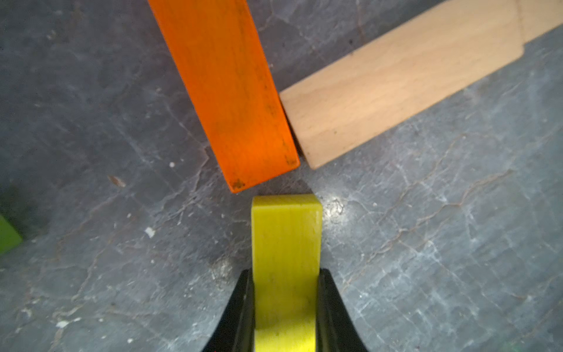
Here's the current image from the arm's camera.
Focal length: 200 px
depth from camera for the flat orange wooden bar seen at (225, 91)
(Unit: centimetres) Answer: About 6.7 centimetres.
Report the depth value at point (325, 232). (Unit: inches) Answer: About 3.8 inches.
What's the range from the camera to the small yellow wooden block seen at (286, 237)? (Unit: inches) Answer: About 3.0 inches.
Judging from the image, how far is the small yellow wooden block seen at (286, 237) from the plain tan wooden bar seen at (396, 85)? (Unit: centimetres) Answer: About 6.8 centimetres.
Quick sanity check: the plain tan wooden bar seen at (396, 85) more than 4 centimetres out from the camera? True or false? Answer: True.
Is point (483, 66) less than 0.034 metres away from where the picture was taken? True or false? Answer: False.
